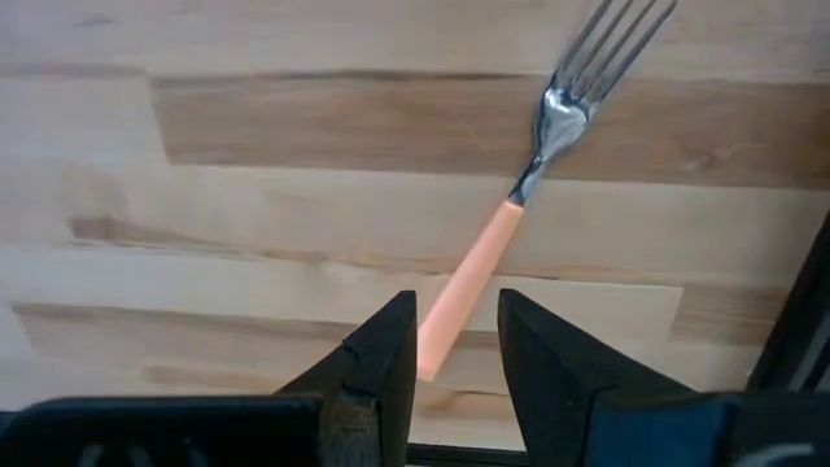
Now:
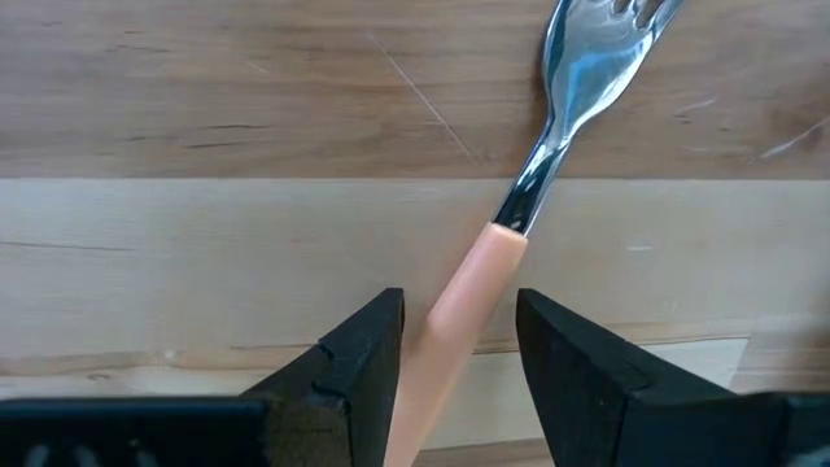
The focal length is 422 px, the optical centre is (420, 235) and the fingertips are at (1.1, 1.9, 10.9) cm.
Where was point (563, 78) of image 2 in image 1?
[545, 129]
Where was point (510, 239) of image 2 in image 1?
[515, 209]
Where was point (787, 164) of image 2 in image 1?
[694, 175]
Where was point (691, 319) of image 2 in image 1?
[639, 269]
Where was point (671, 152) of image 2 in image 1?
[615, 166]
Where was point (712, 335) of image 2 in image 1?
[657, 281]
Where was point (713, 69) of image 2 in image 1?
[639, 122]
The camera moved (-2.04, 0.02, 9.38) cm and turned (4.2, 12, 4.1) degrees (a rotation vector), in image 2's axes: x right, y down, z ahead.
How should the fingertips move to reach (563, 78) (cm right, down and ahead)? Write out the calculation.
Match in image 1: (545, 129)
Lens distortion: small
Without the rotation = (545, 129) rotated by (-4.2, -12, -4.1) degrees = (446, 160)
Disparity in x = 446 - 563 = -117 px
Pixels from centre = 446 - 420 = 26 px
Depth = (focal length · move right - pixels from centre · move ahead) / disparity = (422 · (-2.04) - 26 · 9.38) / (-117) = (-860.88 - 243.88) / (-117) = -1104.76 / (-117) = 9.4 cm
Right of the camera = (x - centre x) · depth / focal length = (563 - 420) · 9.4 / 422 = 3.2 cm
Down from the camera = (y - centre y) · depth / focal length = (78 - 235) · 9.4 / 422 = -3.5 cm
From the fingertips = (right, down, depth) - fingertips = (3.2, -3.5, 9.4) - (1.1, 1.9, 10.9) = (2.1, -5.4, -1.5) cm
Would closing now pinch that exact spot? no
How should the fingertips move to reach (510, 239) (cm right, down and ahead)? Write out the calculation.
Match in image 1: (515, 209)
Lens distortion: small
Without the rotation = (515, 209) rotated by (-4.2, -12, -4.1) degrees = (424, 237)
Disparity in x = 424 - 510 = -86 px
Pixels from centre = 424 - 420 = 4 px
Depth = (focal length · move right - pixels from centre · move ahead) / disparity = (422 · (-2.04) - 4 · 9.38) / (-86) = (-860.88 - 37.52) / (-86) = -898.4 / (-86) = 10.4 cm
Right of the camera = (x - centre x) · depth / focal length = (510 - 420) · 10.4 / 422 = 2.2 cm
Down from the camera = (y - centre y) · depth / focal length = (239 - 235) · 10.4 / 422 = 0.1 cm
From the fingertips = (right, down, depth) - fingertips = (2.2, 0.1, 10.4) - (1.1, 1.9, 10.9) = (1.1, -1.8, -0.5) cm
Would closing now pinch that exact spot? no
